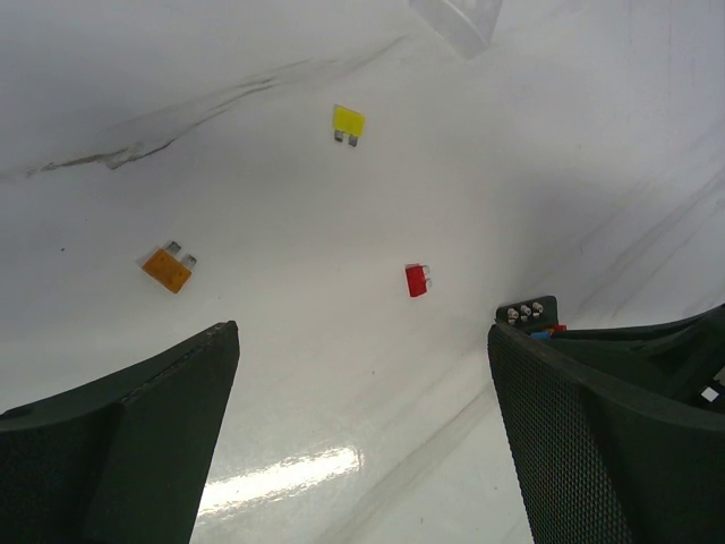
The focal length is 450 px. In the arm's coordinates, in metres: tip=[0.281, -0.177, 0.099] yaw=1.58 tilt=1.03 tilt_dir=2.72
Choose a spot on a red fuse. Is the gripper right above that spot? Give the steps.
Red fuse: pixel (416, 272)
Where the gripper would land: (248, 312)
Gap right in the image ~ 0.109 m
Gap up in the image ~ 0.021 m
Image right, in the arm's axes = (cos(yaw), sin(yaw)) = (cos(1.58), sin(1.58)) = (-0.009, 1.000)
Image up, in the arm's axes = (-sin(yaw), cos(yaw)) = (-1.000, -0.009)
Move = gap right * image right + gap up * image up = 0.109 * (-0.009, 1.000) + 0.021 * (-1.000, -0.009) = (-0.022, 0.109) m
New position = tip + move = (0.281, -0.177) + (-0.022, 0.109) = (0.259, -0.068) m
Length of the move = sqrt((-0.022)**2 + 0.109**2) = 0.111 m
Lined up (within 0.02 m)? 0.111 >= 0.02, so no
